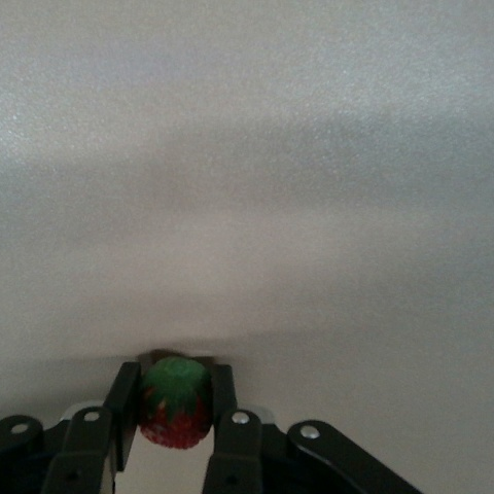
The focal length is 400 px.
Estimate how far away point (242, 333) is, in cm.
15.6
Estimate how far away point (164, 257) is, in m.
0.148
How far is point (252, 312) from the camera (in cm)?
15.4
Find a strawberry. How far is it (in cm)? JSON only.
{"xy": [175, 388], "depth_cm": 14.1}
